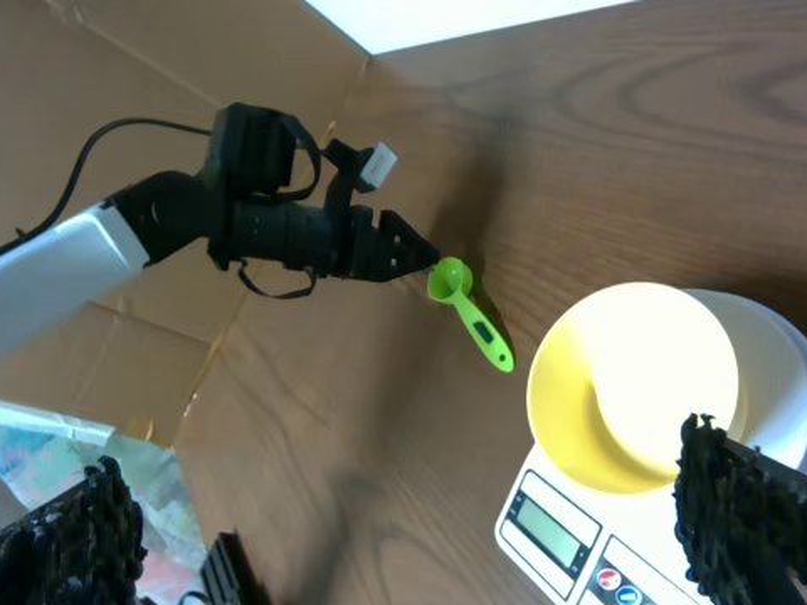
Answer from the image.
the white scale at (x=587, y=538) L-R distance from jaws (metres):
right: 0.125
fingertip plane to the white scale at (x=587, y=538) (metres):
0.177
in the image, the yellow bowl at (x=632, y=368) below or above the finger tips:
above
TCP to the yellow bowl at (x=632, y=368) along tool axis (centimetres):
21.6
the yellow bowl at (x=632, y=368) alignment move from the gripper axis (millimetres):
right: 150, down: 107
